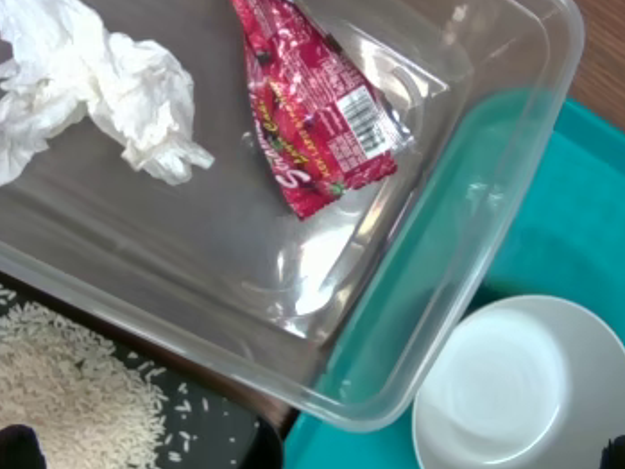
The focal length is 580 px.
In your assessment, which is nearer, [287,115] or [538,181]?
[287,115]

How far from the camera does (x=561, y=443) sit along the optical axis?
319 mm

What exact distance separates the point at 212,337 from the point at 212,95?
125mm

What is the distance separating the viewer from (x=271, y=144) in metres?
0.284

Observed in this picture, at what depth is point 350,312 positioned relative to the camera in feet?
1.035

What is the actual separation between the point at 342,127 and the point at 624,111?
0.177m

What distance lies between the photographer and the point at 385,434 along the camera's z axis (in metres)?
0.320

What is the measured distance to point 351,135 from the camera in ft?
0.940

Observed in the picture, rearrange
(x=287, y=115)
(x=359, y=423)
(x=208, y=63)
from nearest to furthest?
(x=359, y=423)
(x=287, y=115)
(x=208, y=63)

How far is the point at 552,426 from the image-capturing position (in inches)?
12.87

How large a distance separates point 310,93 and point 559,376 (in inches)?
8.28

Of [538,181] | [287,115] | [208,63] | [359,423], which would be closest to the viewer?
[359,423]

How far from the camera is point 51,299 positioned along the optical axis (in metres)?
0.295

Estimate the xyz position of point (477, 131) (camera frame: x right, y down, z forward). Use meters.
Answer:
(0.083, -0.051, 0.292)

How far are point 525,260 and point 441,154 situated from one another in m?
0.079

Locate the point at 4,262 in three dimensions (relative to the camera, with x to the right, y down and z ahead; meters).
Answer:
(-0.109, 0.010, 0.206)

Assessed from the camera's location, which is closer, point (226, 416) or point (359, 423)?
point (359, 423)

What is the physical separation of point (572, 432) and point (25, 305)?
0.300 meters

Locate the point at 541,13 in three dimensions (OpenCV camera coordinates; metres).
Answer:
(0.090, -0.086, 0.227)

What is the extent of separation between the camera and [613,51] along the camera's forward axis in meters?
0.337

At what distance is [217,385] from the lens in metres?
0.309

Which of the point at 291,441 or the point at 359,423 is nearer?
the point at 359,423

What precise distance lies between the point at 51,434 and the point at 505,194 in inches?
9.85
